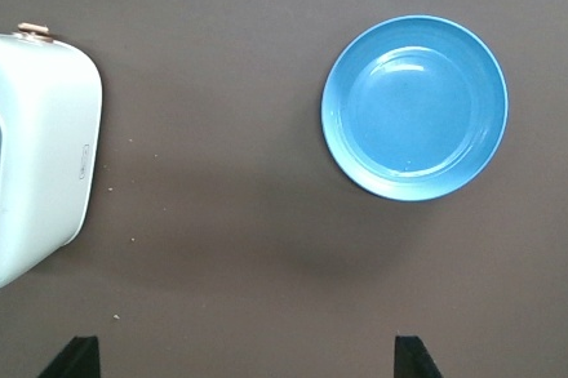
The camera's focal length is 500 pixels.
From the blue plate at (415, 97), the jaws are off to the left as seen in the photo.
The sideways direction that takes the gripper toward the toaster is left.
